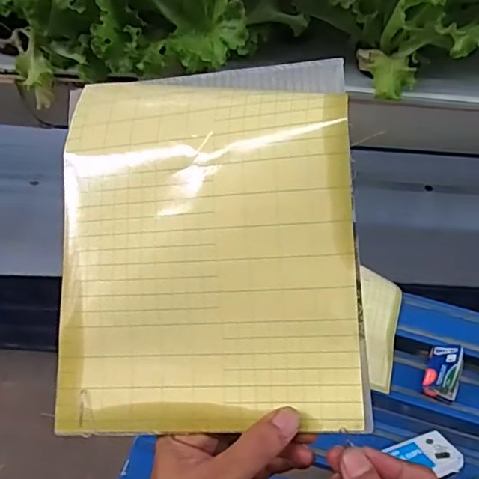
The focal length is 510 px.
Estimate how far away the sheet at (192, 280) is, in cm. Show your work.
Opposite edges: (211, 89), (211, 431)
Actual size ~ 22.5 cm
Size in pixels = 431 - 89 = 342 px
Depth = focal length * actual size / size in pixels = 510 * 22.5 / 342 = 33.6 cm
